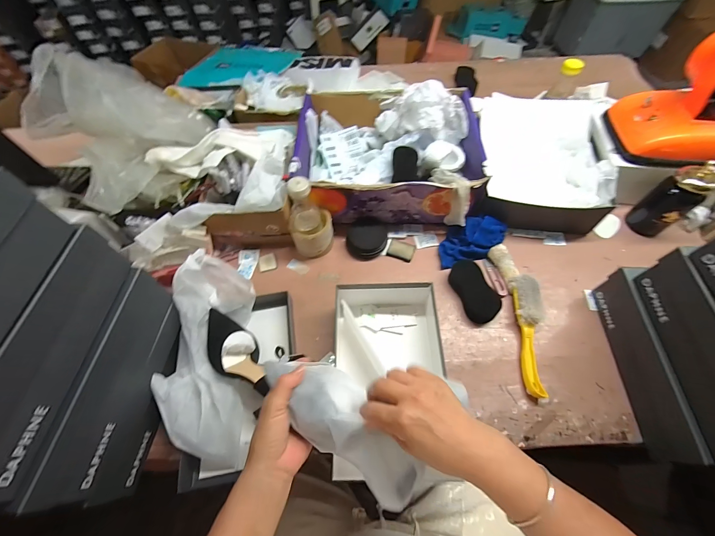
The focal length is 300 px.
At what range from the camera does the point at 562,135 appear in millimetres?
715

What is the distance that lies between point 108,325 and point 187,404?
169mm

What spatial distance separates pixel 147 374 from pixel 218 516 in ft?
0.916

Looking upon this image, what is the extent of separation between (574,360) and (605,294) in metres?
0.142

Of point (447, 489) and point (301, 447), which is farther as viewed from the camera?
point (447, 489)

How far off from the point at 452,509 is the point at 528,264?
483 millimetres

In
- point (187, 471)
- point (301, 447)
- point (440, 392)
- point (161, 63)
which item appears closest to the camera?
point (440, 392)

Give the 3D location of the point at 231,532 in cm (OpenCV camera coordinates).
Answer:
(-12.1, 25.4, 29.1)

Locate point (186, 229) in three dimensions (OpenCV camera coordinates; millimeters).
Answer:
(-350, -79, 618)

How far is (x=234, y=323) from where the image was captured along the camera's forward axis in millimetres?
592

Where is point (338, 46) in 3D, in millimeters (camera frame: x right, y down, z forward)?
(-136, -1601, 2191)

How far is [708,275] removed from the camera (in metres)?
0.402

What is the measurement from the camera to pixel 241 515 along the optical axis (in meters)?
0.297

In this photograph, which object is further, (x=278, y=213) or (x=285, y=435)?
(x=278, y=213)

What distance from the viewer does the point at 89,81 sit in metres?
0.616

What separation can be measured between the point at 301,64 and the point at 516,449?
3.967 ft

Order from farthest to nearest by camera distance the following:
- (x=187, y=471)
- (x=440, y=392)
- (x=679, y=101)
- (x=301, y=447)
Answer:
(x=679, y=101) → (x=187, y=471) → (x=301, y=447) → (x=440, y=392)

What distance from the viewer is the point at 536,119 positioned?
29.37 inches

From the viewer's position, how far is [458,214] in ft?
2.085

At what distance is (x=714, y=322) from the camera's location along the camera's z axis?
396mm

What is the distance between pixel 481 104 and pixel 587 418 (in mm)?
710

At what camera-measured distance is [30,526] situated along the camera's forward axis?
0.885m
